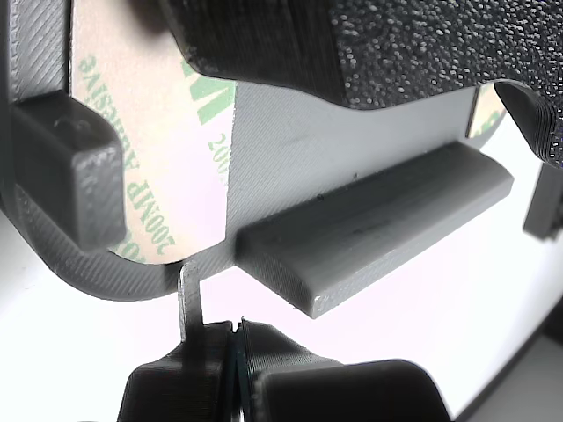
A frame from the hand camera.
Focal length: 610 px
Query: Of the spot at (430,194) and the spot at (476,250), which sits deeper in the scene?
Result: spot at (476,250)
Query: Of the spot at (381,22) and the spot at (278,132), which sits deeper in the scene?
Result: spot at (278,132)
Query: How far into the scene is the spot at (457,40), counting from the camera? Measure in centimeters. A rough figure will do.
Result: 6
